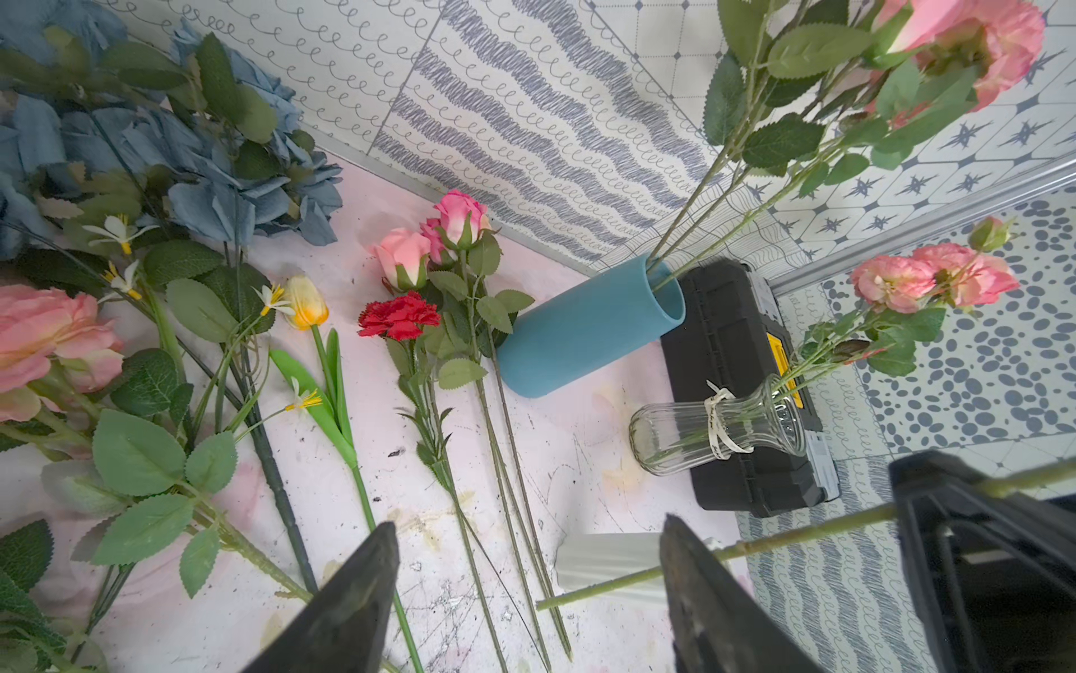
Q: Tell me how long the matte blue cylindrical vase is, end to end. In centimeters, please. No need to be exact.
A: The physical length of the matte blue cylindrical vase comes to roughly 21 centimeters.
Q: check: width of the matte blue cylindrical vase < 3.3 centimeters?
A: No
Q: Do you think the red carnation or the pink flower seen at (x=894, y=281) is closer to the camera?
A: Of the pink flower seen at (x=894, y=281) and the red carnation, the one nearer the lens is the red carnation.
Q: Any idea how far the matte blue cylindrical vase seen at (x=599, y=321) is from the red carnation seen at (x=398, y=316) in centimeters? No need to be exact.
A: The actual distance between the matte blue cylindrical vase seen at (x=599, y=321) and the red carnation seen at (x=398, y=316) is close to 19 centimeters.
Q: Give me the depth of the matte blue cylindrical vase. In centimeters, please. No need to be exact.
A: The camera's distance to the matte blue cylindrical vase comes out to 36 centimeters.
